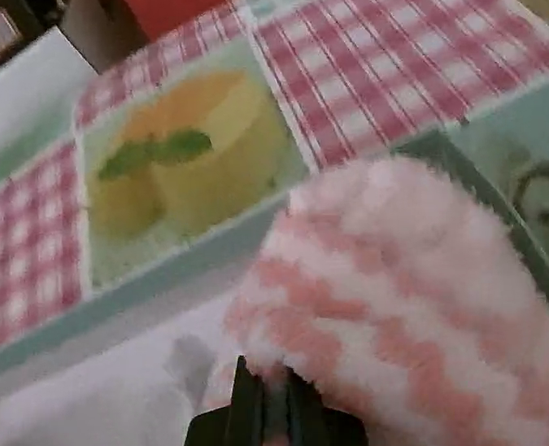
If I'm looking through this camera, how far away is the spot at [307, 134]? A rough figure will do. Answer: Approximately 8in.
I'm wondering how far the spot at [307, 134] is from the spot at [190, 31]. A rough figure will do. Answer: Approximately 5in.
Give me the range from the camera to the spot at [497, 6]. A rough figure will do. Answer: Approximately 8in.
Camera distance of the spot at [190, 31]? A rough figure will do. Answer: Approximately 12in.
Say the depth of the spot at [406, 108]. A rough figure will do. Answer: Approximately 8in.
Give the depth of the spot at [346, 121] relative to the camera. A rough figure will do. Answer: Approximately 8in.
